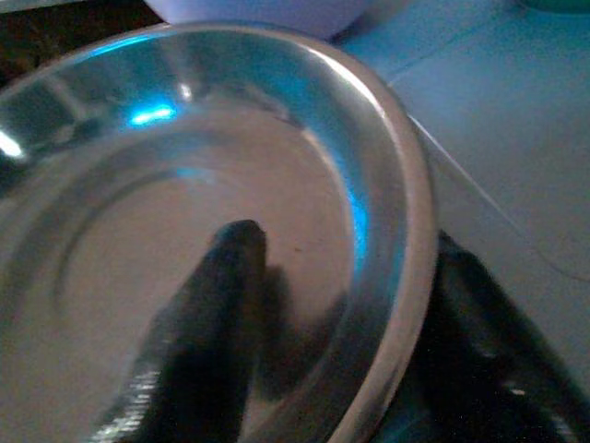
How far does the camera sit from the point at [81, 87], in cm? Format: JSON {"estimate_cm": 15.1}
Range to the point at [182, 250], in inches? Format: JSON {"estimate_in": 5.0}
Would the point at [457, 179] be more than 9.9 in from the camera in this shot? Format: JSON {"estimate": false}
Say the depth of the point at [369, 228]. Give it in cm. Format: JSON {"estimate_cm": 10.0}
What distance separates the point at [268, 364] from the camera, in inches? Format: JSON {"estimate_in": 3.7}
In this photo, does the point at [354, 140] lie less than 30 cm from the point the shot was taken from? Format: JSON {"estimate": true}
